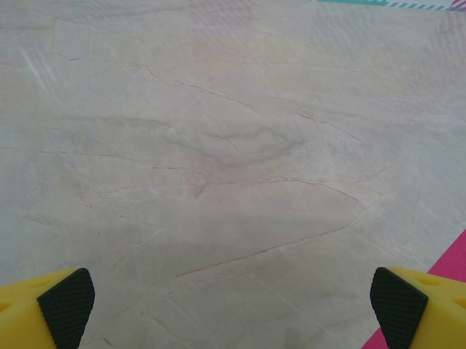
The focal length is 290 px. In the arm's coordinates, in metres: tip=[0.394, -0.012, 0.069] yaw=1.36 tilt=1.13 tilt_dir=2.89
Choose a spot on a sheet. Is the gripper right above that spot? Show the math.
Sheet: pixel (455, 262)
Where the gripper would land: (222, 319)
Offset right in the picture ~ 0.129 m
Offset up in the picture ~ 0.029 m
Picture right, in the arm's axes = (cos(yaw), sin(yaw)) = (cos(1.36), sin(1.36)) = (0.209, 0.978)
Picture up, in the arm's axes = (-sin(yaw), cos(yaw)) = (-0.978, 0.209)
Move = offset right * picture right + offset up * picture up = 0.129 * (0.209, 0.978) + 0.029 * (-0.978, 0.209) = (-0.001, 0.132) m
Target = tip + move = (0.394, -0.012) + (-0.001, 0.132) = (0.393, 0.120) m
Distance to move = sqrt((-0.001)**2 + 0.132**2) = 0.132 m
Lined up (within 0.02 m)? 0.132 >= 0.02, so no
